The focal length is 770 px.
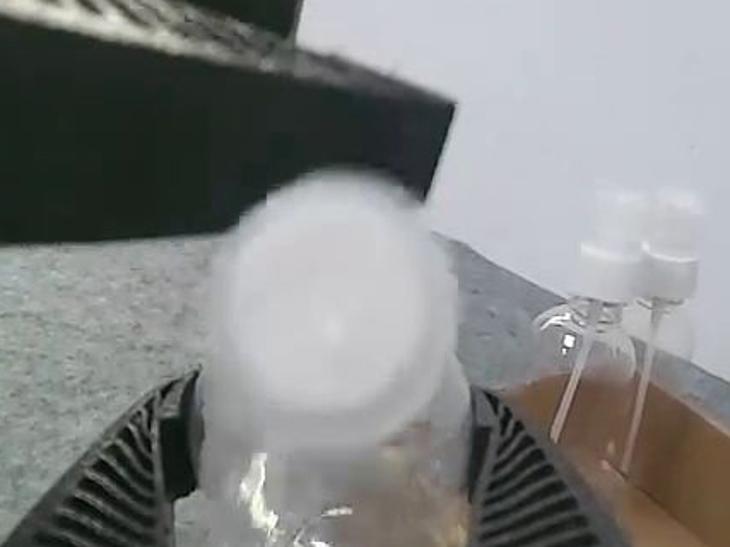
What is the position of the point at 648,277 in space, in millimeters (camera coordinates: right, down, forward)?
(112, 2, 305)

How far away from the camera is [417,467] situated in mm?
112

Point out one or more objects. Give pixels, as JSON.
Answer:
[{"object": "clear plastic white-topped bottle", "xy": [334, 334]}]

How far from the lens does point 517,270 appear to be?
1.953ft

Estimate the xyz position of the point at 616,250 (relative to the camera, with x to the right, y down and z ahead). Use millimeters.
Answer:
(97, -9, 297)

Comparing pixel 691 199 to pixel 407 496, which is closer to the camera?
pixel 407 496

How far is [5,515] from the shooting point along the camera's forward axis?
0.958 feet

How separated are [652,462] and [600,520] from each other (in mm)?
298

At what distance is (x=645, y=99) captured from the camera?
0.50 meters

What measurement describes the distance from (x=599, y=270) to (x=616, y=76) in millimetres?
261

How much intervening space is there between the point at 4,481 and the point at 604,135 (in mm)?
414

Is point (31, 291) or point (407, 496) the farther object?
point (31, 291)

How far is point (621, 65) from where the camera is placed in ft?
1.66

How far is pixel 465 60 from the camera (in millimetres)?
585

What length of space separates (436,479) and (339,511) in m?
0.01

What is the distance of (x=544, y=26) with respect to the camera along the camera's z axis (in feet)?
1.76

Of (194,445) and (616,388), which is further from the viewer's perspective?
(616,388)

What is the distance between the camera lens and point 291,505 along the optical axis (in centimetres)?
11.3
